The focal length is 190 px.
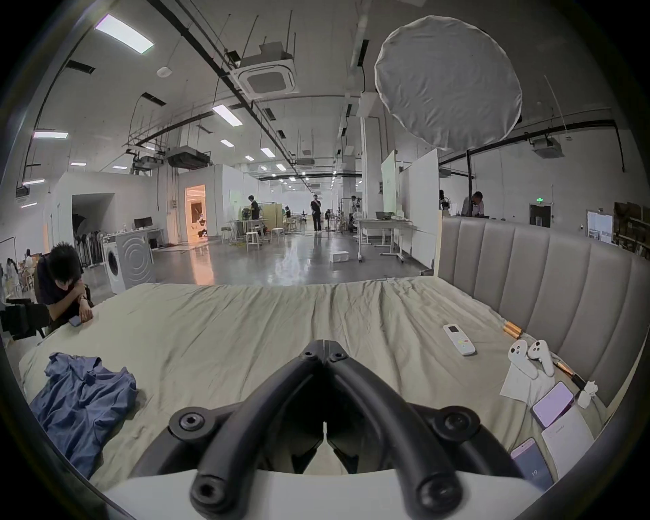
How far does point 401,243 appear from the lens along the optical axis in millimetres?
3707

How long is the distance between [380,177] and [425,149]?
2.574m

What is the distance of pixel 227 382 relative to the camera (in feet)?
1.132

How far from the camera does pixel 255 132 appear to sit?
5.798 meters

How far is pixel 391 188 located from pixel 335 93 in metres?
3.993

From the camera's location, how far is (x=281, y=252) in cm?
435.2

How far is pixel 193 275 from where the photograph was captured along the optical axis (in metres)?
2.811

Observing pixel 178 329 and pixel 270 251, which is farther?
pixel 270 251

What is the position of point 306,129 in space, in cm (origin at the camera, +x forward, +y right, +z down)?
(633.1, -73.1, -507.4)

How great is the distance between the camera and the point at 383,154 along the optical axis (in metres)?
5.281

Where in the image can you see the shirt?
[82,398]

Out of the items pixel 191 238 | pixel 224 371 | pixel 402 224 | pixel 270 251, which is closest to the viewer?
pixel 224 371

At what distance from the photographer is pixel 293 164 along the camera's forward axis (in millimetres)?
7129

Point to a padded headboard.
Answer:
[545,274]

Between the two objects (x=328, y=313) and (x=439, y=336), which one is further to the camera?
(x=328, y=313)

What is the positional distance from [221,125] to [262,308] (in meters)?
7.445

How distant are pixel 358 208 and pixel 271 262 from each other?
173.79 inches

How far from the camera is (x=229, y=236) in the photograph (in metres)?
5.942

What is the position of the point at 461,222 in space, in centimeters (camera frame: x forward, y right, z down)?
(75.8, 64.9, -18.2)
